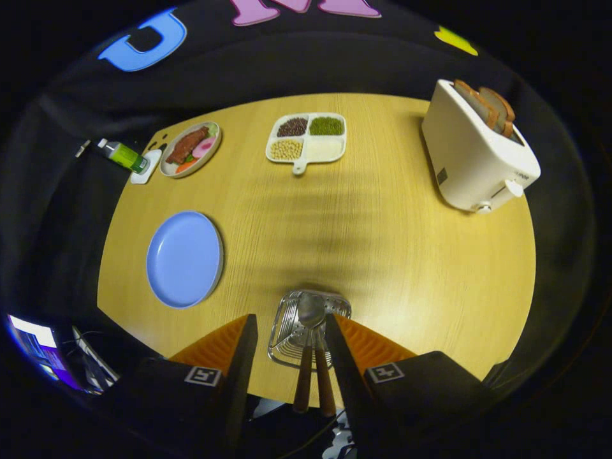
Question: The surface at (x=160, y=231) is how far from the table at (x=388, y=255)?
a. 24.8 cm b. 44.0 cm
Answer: b.

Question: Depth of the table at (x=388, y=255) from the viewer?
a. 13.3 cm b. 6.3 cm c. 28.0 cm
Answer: c.

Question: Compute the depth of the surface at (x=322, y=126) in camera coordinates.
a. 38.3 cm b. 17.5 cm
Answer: a.

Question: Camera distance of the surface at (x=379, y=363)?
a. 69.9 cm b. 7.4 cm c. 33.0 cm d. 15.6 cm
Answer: b.

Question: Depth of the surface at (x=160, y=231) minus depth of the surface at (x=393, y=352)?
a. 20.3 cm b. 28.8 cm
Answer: b.

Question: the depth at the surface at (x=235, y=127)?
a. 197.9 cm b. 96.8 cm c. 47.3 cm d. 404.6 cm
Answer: c.

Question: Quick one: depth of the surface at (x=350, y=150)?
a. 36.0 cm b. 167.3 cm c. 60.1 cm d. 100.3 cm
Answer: a.

